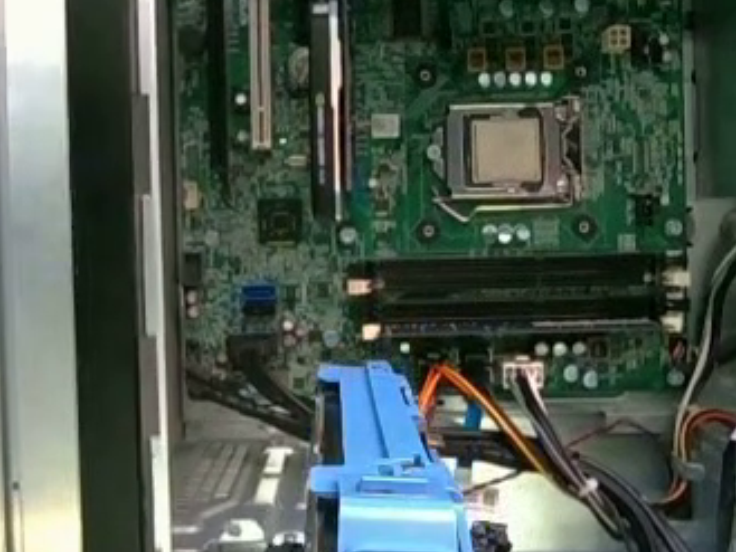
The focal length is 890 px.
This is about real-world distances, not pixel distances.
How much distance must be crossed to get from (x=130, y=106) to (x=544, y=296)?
0.757ft

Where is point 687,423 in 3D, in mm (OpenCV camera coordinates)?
(147, 68, 420)

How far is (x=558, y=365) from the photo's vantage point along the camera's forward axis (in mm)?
432

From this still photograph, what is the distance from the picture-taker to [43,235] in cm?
44.2

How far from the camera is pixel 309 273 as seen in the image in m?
0.427

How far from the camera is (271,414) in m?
0.375

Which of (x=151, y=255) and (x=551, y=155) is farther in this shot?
(x=551, y=155)

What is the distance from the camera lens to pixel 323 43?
1.160 feet

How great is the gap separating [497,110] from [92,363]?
0.236 metres

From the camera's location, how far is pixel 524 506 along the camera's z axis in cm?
45.8

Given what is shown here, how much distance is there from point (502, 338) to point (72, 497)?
23.1cm

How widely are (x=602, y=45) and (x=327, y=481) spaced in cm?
33.0

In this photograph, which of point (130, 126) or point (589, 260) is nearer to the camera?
point (130, 126)

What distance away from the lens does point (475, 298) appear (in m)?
0.424

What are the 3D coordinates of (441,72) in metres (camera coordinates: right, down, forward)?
(0.035, -0.098, 0.424)

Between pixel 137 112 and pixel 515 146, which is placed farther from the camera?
pixel 515 146

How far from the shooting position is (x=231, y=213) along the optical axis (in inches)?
16.70

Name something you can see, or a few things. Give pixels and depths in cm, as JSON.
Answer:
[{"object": "disk", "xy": [390, 519], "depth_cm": 12.8}]
